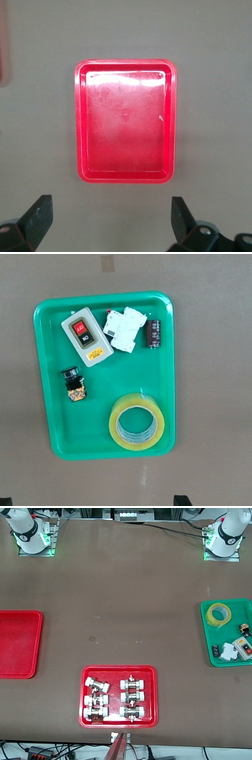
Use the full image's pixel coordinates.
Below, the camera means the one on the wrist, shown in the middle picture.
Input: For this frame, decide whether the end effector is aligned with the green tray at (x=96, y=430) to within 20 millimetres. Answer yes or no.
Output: no
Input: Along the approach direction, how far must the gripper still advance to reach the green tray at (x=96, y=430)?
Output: around 43.4 centimetres
